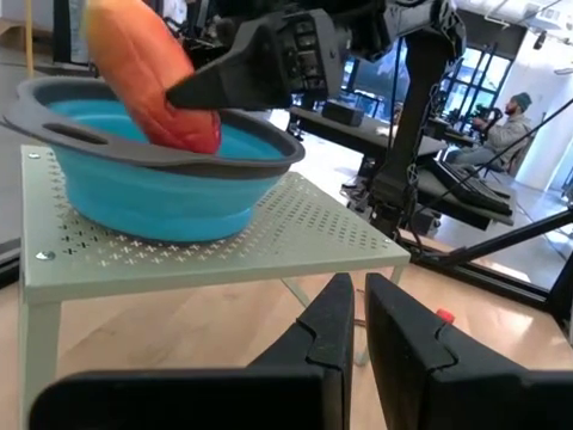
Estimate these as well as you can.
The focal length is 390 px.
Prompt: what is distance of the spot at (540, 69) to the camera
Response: Roughly 470.4 cm from the viewpoint.

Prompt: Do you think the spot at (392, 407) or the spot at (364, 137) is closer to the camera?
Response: I'd say the spot at (392, 407).

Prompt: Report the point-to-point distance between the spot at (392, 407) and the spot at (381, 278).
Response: Approximately 3.2 cm.

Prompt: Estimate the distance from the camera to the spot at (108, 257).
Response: Roughly 25.2 cm from the viewpoint.

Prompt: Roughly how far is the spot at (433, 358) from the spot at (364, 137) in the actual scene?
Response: About 116.1 cm.

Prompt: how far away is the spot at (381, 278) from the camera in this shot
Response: Close to 9.9 cm.

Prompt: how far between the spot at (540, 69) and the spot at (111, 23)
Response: Around 587.8 cm, point to point.

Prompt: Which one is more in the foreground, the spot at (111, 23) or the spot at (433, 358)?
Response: It's the spot at (433, 358).

